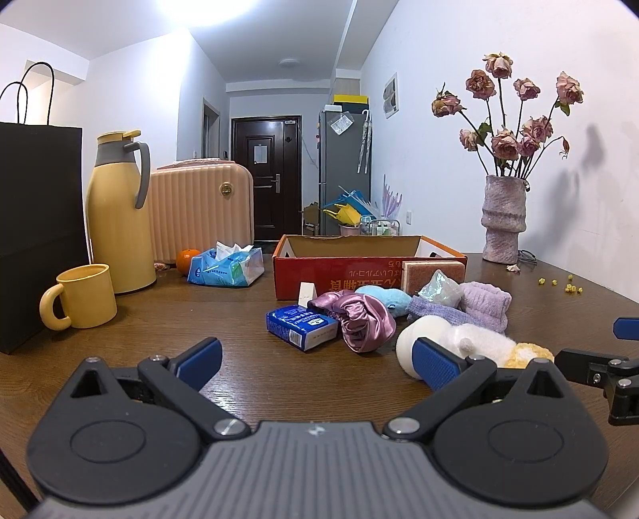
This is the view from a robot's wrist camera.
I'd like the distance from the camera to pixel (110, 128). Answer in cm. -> 231.2 cm
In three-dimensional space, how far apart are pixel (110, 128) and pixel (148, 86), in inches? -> 23.2 in
